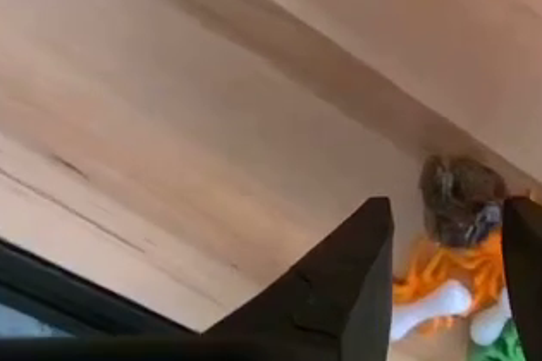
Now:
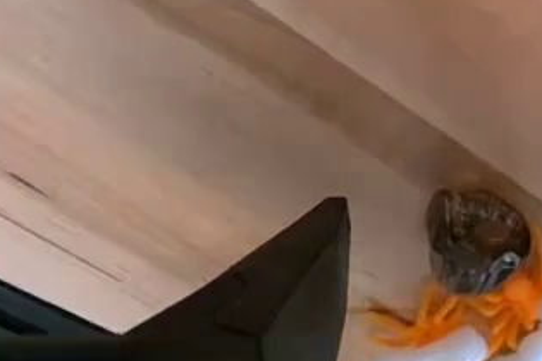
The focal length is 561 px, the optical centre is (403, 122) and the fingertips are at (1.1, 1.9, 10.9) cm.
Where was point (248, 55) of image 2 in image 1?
[266, 46]
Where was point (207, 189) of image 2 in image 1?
[226, 165]
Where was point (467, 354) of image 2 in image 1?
[454, 306]
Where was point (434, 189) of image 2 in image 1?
[426, 158]
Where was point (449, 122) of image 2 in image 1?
[438, 101]
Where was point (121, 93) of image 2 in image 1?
[155, 81]
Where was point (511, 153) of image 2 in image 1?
[491, 125]
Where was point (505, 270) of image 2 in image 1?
[488, 223]
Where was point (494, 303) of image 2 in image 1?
[474, 257]
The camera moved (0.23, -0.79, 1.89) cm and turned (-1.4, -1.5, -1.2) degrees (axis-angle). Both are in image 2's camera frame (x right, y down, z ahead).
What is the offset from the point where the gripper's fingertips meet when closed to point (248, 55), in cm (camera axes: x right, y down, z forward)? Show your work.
Match in image 1: (266, 46)
Lens distortion: small
Without the rotation = (266, 46) rotated by (1.4, 1.5, 1.2) degrees = (283, 30)
Shift in x = 283 - 248 = 35 px
Pixels from centre = 283 - 403 = -120 px
Depth = (focal length * move right - pixels from centre * move ahead) / shift = (561 * 0.23 - (-120) * 1.89) / 35 = (129.03 - (-226.8)) / 35 = 355.83 / 35 = 10.2 cm
Right of the camera = (x - centre x) * depth / focal length = (248 - 403) * 10.2 / 561 = -2.8 cm
Down from the camera = (y - centre y) * depth / focal length = (55 - 122) * 10.2 / 561 = -1.2 cm
From the fingertips = (right, down, depth) - fingertips = (-2.8, -1.2, 10.2) - (1.1, 1.9, 10.9) = (-3.9, -3.1, -0.7) cm
Between the fingers? no
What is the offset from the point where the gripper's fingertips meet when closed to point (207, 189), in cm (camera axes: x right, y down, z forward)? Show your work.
Match in image 1: (226, 165)
Lens distortion: small
Without the rotation = (226, 165) rotated by (1.4, 1.5, 1.2) degrees = (242, 147)
Shift in y = 147 - 189 = -42 px
Pixels from centre = 147 - 122 = 25 px
Depth = (focal length * move down - pixels from centre * move ahead) / shift = (561 * (-0.79) - 25 * 1.89) / (-42) = (-443.19 - 47.25) / (-42) = -490.44 / (-42) = 11.7 cm
Right of the camera = (x - centre x) * depth / focal length = (207 - 403) * 11.7 / 561 = -4.1 cm
Down from the camera = (y - centre y) * depth / focal length = (189 - 122) * 11.7 / 561 = 1.4 cm
From the fingertips = (right, down, depth) - fingertips = (-4.1, 1.4, 11.7) - (1.1, 1.9, 10.9) = (-5.2, -0.5, 0.8) cm
Between the fingers? no
